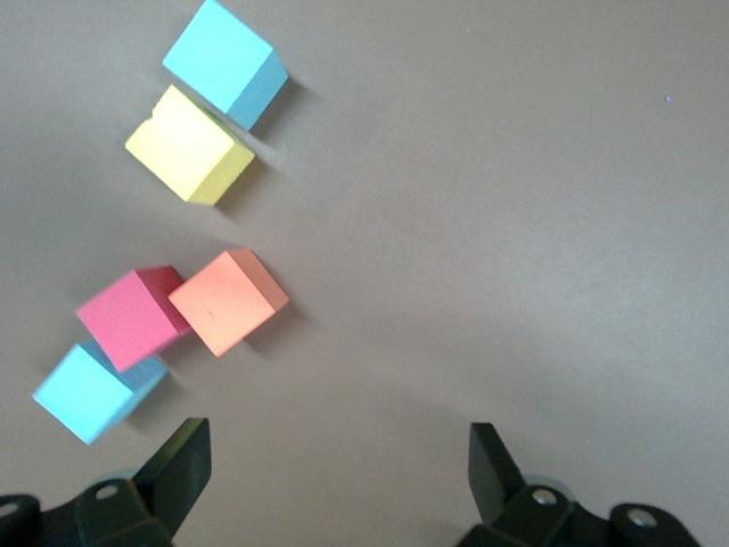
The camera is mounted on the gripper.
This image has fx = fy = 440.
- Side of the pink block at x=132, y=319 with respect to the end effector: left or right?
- left
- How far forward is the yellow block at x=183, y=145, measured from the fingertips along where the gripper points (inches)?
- approx. 7.0 inches
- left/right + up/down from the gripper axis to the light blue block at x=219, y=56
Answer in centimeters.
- left: 9.9 centimeters, up: 21.0 centimeters
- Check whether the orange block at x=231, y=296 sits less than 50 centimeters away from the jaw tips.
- yep
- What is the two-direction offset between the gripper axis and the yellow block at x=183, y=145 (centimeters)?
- left: 12.8 centimeters, up: 14.7 centimeters
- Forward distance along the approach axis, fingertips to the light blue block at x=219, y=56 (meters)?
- approx. 0.174 meters
